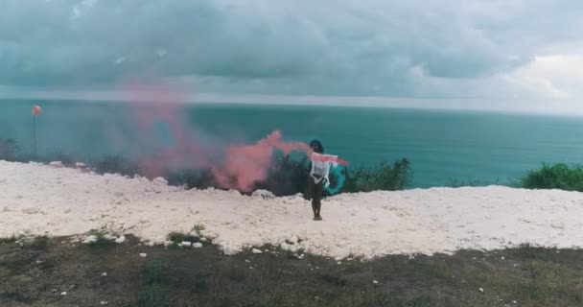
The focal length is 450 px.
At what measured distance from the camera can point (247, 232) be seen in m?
9.32

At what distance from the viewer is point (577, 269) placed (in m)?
8.59

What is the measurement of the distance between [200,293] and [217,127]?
1091 cm

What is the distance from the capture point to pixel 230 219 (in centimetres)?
995

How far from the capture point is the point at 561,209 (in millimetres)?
12445

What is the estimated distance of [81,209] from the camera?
10109mm

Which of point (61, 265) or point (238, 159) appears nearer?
point (61, 265)

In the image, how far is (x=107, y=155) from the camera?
1703cm

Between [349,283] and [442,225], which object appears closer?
[349,283]

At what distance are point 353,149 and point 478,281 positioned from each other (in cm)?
5802

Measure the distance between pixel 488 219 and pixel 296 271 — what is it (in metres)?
6.16

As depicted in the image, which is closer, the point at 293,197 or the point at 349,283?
the point at 349,283

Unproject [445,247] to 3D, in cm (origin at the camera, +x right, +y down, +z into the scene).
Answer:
(318, 195, 934)

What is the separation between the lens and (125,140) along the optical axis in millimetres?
21703

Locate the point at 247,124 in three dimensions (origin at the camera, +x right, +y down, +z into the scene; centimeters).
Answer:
(-634, -425, 6575)

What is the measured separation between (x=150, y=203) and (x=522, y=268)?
8.03 m

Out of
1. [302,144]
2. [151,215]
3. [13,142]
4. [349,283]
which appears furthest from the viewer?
[13,142]

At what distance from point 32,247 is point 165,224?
7.88ft

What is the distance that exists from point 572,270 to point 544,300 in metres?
1.91

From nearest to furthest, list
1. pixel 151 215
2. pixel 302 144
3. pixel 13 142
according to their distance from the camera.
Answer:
pixel 151 215, pixel 302 144, pixel 13 142

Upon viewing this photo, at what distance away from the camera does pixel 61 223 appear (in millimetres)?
9328

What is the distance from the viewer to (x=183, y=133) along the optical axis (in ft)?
50.5

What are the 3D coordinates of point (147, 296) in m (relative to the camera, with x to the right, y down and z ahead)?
(-2.03, 2.01, 6.36)
